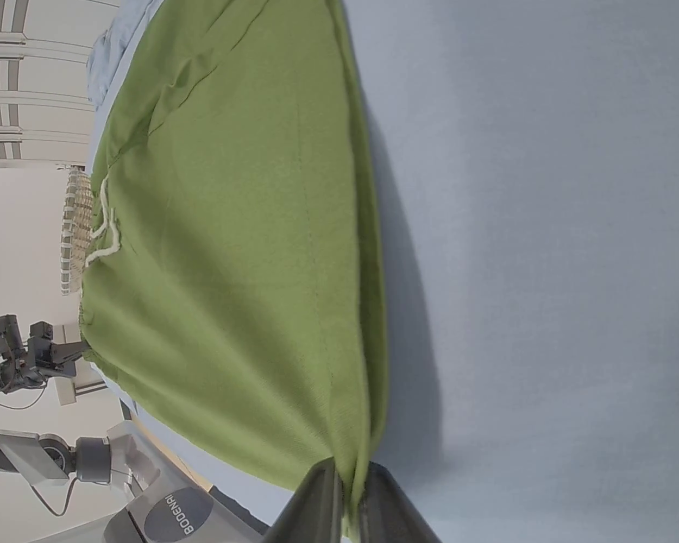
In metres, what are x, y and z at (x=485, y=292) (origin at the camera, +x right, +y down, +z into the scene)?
(0.040, 0.005, 0.072)

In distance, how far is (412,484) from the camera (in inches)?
3.40

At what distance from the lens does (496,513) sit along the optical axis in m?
0.067

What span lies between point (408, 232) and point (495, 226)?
0.084 feet

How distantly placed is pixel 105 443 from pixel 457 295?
0.617m

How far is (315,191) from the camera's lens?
9.6cm

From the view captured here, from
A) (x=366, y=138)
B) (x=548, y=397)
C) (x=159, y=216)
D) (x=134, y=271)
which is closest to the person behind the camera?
(x=548, y=397)

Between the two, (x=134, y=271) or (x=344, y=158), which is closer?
(x=344, y=158)

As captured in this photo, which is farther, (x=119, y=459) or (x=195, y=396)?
(x=119, y=459)

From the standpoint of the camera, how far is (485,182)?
0.069 m

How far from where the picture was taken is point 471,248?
0.240 ft

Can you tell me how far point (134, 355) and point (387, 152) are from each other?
0.226 m

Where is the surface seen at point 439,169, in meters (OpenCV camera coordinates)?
(0.028, -0.029, 0.077)

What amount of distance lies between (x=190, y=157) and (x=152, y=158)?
0.270ft

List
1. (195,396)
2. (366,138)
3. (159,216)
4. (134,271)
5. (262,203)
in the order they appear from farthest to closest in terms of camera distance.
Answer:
(134,271)
(159,216)
(195,396)
(262,203)
(366,138)

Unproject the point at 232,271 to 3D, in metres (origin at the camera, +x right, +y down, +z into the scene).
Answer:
(-0.048, -0.001, 0.125)

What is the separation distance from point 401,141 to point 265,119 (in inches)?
2.50

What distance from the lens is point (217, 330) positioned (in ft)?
0.392

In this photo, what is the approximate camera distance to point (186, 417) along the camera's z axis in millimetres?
148

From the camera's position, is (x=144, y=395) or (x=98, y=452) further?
(x=98, y=452)

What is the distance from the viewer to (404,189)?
0.278 ft

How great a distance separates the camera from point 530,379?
6.4cm

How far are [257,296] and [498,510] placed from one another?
0.407 ft
